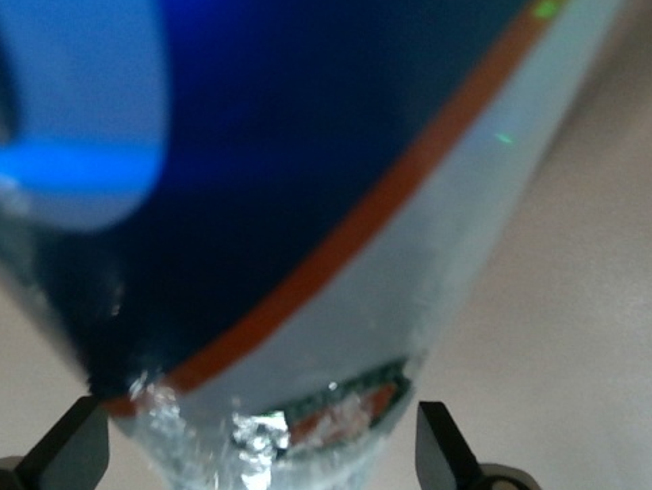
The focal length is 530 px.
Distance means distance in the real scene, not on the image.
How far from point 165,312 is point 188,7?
0.109 metres

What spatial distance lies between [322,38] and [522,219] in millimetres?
85

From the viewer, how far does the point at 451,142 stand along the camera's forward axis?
5.08 inches

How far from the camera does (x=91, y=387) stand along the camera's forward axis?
0.730 ft

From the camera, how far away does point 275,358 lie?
0.661 ft

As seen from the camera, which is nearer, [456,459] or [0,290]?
[456,459]

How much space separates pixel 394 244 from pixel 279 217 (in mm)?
37

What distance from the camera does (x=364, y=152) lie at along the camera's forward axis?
12.8cm

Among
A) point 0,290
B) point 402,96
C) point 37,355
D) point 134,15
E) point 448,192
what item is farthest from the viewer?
point 37,355

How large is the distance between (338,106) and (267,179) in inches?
1.10

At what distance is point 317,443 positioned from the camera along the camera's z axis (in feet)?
0.839

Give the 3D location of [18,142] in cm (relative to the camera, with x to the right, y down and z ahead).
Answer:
(-7.2, -2.4, 11.8)

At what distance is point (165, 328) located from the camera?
0.184 meters

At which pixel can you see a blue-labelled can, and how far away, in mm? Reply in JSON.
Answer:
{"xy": [306, 173], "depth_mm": 133}

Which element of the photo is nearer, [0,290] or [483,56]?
[483,56]

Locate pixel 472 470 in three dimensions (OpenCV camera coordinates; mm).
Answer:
(32, 50, 119)

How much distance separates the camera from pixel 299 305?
0.178 m

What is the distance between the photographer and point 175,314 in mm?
178
